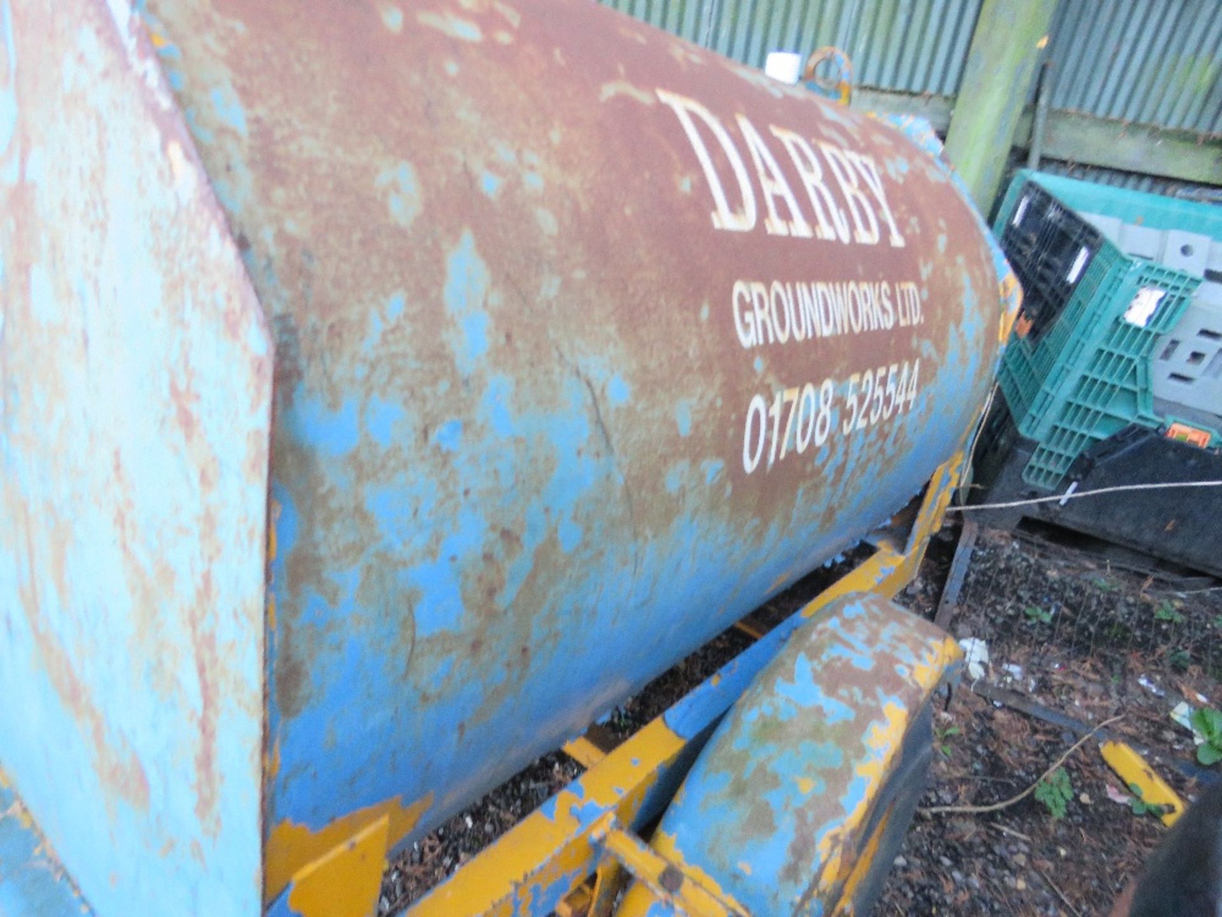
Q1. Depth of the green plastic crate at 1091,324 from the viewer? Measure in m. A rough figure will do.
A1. Approximately 2.1 metres

